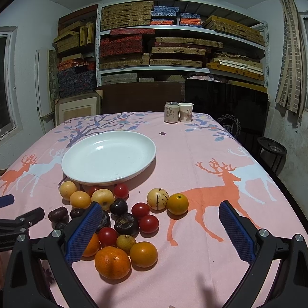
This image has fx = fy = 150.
Which is closer: the bare white plate at x=109, y=161, pixel x=183, y=76? Answer in a sentence.
Comparing how far the bare white plate at x=109, y=161 and pixel x=183, y=76 are from the camera, the nearer is the bare white plate at x=109, y=161.
Do you think pixel x=244, y=78 or pixel x=88, y=67 is closer to the camera? Answer in a sentence.
Of pixel x=244, y=78 and pixel x=88, y=67, the lower depth value goes to pixel x=244, y=78.
What's the camera depth reading for pixel x=166, y=207? Tell me briefly.
Looking through the camera, pixel x=166, y=207 is about 253 mm away.
Between pixel x=76, y=185 and pixel x=89, y=47, what's closest to the camera? Answer in a sentence.
When pixel x=76, y=185 and pixel x=89, y=47 are compared by distance to the camera, the closer is pixel x=76, y=185.
Estimate how far from the lens pixel x=53, y=204 is. Tell me briefly.
Along the camera's viewing axis, pixel x=53, y=204 is 248 mm out.
What is the distance between pixel x=183, y=76 and the bare white plate at x=109, y=161, measured point to point? Answer in a sentence.
Pixel x=183, y=76 and the bare white plate at x=109, y=161 are 1394 mm apart.
how far between pixel x=89, y=47 and pixel x=244, y=78
Tell me briefly.
The distance from pixel x=89, y=47 to pixel x=244, y=78 is 1857 mm.
